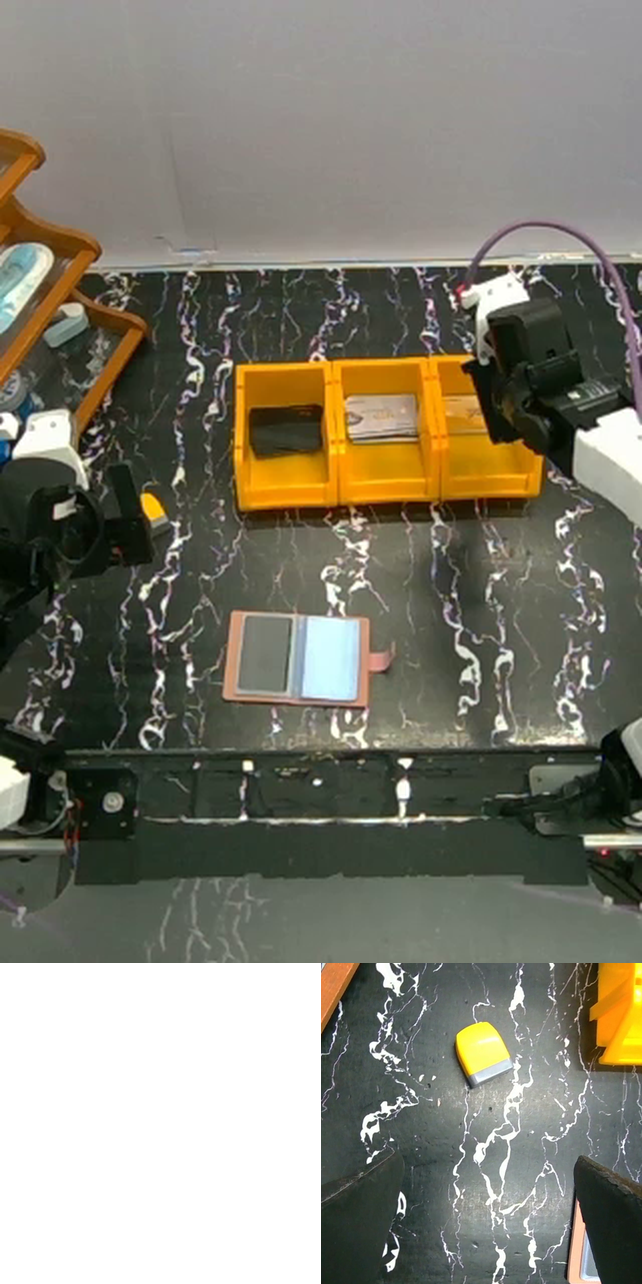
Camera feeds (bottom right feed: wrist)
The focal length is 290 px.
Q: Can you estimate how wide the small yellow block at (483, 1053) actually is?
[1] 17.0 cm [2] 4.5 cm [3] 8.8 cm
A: 2
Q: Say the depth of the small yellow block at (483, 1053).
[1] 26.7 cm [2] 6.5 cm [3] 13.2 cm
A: 1
